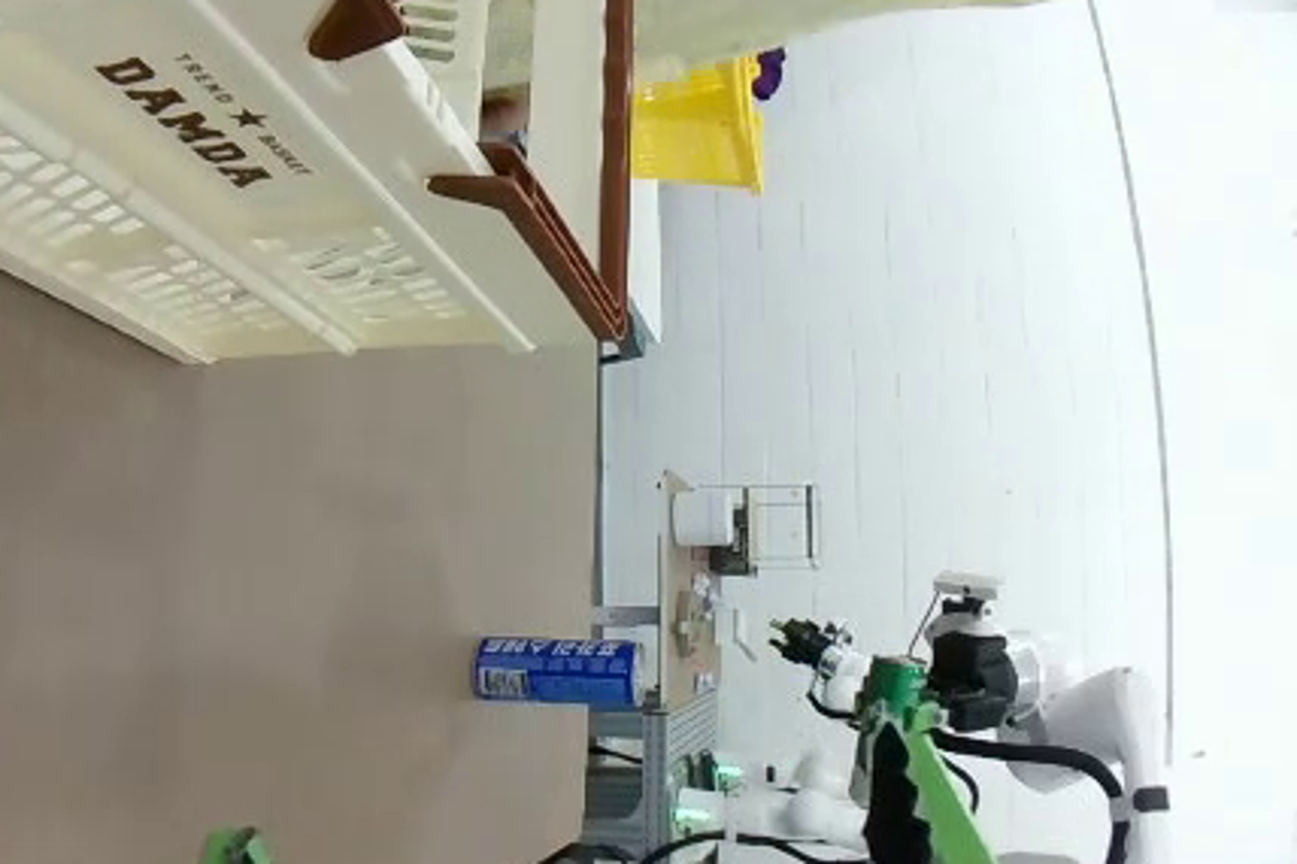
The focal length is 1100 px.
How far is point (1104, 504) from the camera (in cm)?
382.4
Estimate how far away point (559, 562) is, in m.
1.087
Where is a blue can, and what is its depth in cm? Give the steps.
Location: (519, 668)
Opposite edges: (474, 668), (637, 674)
Apparent span = sqrt((637 - 474)^2 + (674 - 668)^2) = 163 px
Actual span ≈ 12.8 cm
Distance = focal length * actual span / apparent span = 1100 * 12.8 / 163 = 86.4 cm
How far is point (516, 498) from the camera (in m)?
0.959
